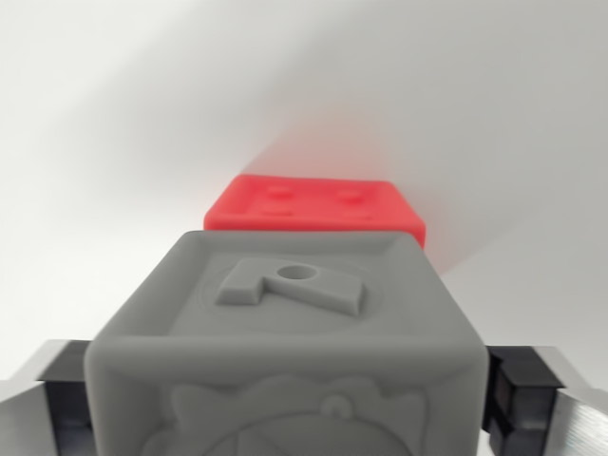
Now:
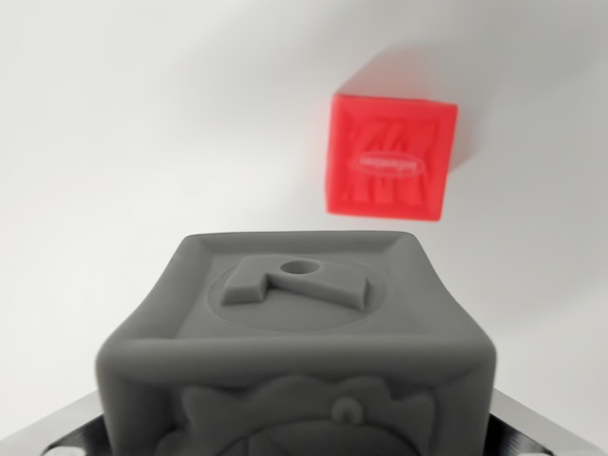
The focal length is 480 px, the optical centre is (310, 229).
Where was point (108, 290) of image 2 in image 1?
out of view
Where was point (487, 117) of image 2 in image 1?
[480, 205]
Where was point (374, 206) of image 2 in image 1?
hidden
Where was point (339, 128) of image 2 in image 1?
hidden
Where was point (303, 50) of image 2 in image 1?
[183, 110]
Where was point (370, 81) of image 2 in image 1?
[293, 154]
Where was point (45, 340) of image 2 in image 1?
out of view
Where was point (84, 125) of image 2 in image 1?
out of view
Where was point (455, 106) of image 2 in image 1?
[421, 224]
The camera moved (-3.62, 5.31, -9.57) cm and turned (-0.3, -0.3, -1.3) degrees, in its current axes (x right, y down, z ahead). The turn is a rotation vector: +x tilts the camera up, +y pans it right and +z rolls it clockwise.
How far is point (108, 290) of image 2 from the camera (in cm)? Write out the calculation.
In image 1: out of view, so can't triangulate
Depth ≈ 29.6 cm
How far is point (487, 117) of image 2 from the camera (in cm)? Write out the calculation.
In image 1: (480, 205)
Lens distortion: small
With the camera's turn undone = (480, 205) rotated by (0.3, 0.3, 1.3) degrees = (483, 206)
Shift in y = 206 − 117 = 89 px
Pixels from centre = 206 − 229 = -23 px
Depth = (focal length × move down − pixels from centre × move ahead) / shift = (480 × 5.31 − (-23) × (-9.57)) / 89 = (2548.8 − 220.11) / 89 = 2328.69 / 89 = 26.2 cm
